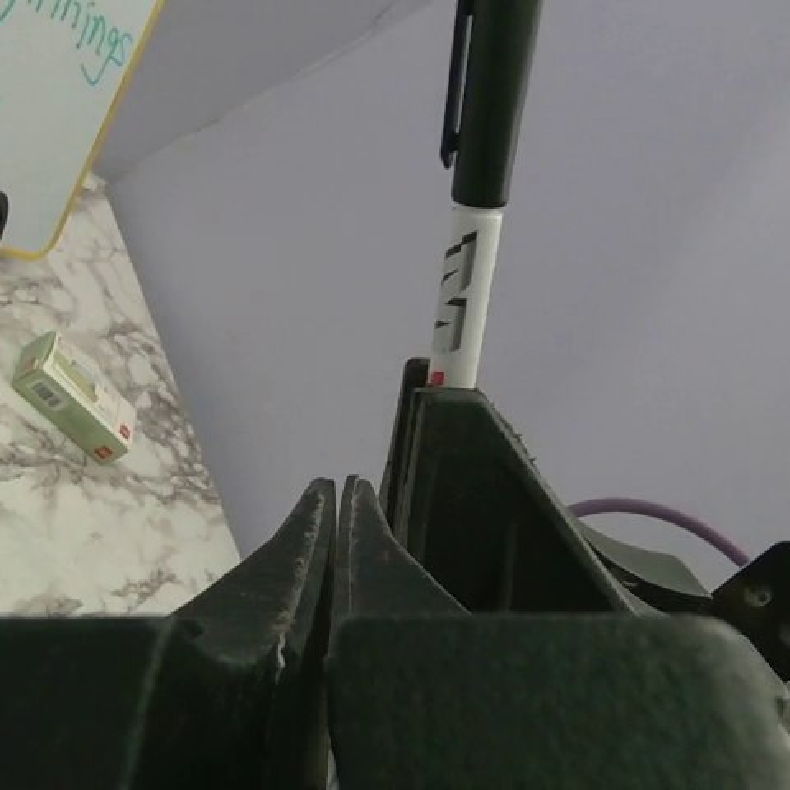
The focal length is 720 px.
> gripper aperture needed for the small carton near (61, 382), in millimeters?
58 millimeters.
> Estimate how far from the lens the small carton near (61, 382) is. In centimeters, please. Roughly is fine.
58 centimeters.
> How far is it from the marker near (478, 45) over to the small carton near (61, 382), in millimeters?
533 millimeters.
